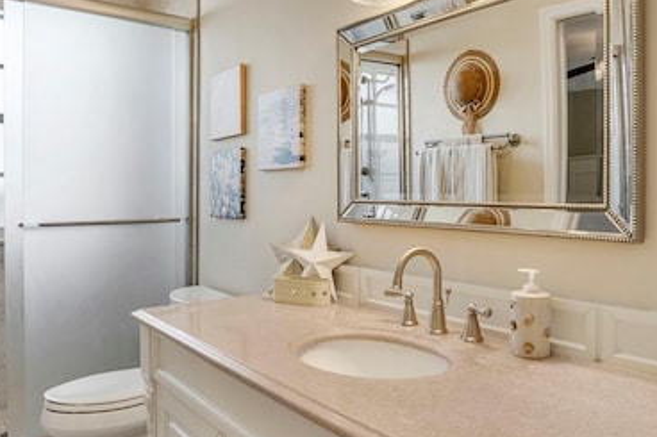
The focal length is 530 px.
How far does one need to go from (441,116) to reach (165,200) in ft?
5.48

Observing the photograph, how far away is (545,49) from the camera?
3.84ft

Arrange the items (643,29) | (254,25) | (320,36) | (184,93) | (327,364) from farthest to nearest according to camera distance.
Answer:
(184,93) → (254,25) → (320,36) → (327,364) → (643,29)

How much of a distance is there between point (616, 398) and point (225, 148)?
74.8 inches

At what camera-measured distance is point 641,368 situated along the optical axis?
100 cm

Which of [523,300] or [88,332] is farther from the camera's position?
[88,332]

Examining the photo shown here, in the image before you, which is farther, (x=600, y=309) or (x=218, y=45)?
(x=218, y=45)

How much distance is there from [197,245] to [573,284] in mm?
1931

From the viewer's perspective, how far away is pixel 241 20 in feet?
7.45

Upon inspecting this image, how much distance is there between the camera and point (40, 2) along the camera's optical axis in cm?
223

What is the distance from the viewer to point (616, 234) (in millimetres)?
1044

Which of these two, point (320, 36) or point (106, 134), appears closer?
point (320, 36)

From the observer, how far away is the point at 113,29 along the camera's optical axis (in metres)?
2.45

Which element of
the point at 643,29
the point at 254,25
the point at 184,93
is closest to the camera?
the point at 643,29

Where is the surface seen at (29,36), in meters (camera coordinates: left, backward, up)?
(1.28, -2.24, 0.78)

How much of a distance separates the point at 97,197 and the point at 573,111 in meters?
2.06

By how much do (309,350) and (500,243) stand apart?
1.76 ft

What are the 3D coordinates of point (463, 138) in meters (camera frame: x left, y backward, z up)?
(-0.35, -1.36, 0.21)

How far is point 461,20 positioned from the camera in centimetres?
135

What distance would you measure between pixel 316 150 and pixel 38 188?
1286mm

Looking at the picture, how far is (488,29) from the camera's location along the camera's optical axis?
1.29m

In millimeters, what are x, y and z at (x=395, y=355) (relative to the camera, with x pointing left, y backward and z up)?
(-165, -1306, -338)

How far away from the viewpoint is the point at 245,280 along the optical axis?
2.27 meters
